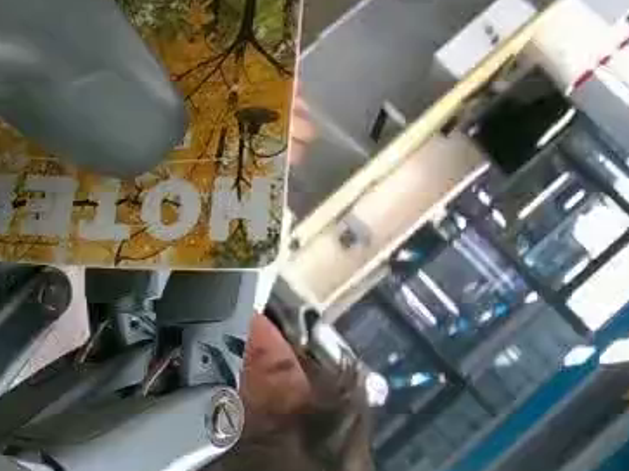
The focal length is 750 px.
Find the depth of point (517,201).
Answer:
Approximately 5.73 m
What depth does the camera see point (406,258) at?
Answer:
Approximately 5.75 m
What's the z-distance of point (399,355) from the camera?
Answer:
Approximately 5.72 m
How far away from the viewer does point (506,310) sit?
Answer:
Approximately 5.67 m
